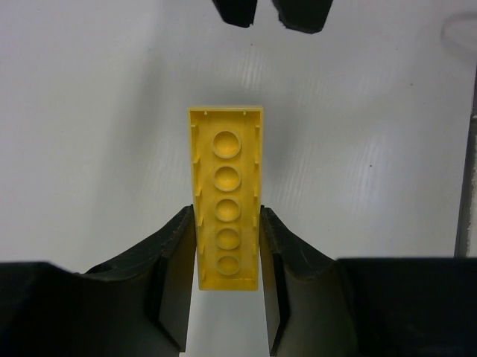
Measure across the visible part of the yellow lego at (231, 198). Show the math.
True span ≈ 2.9 cm
Endpoints: (194, 198), (259, 198)
Span in pixels = 259 - 194 = 65 px
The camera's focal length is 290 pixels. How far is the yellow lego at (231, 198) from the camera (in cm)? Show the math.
Depth = focal length * true span / span in pixels = 290 * 2.9 / 65 = 12.9 cm
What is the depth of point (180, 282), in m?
0.105
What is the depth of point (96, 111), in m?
0.300
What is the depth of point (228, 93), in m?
0.301
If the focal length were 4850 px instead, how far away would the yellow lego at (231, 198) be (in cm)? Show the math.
Depth = focal length * true span / span in pixels = 4850 * 2.9 / 65 = 216.4 cm
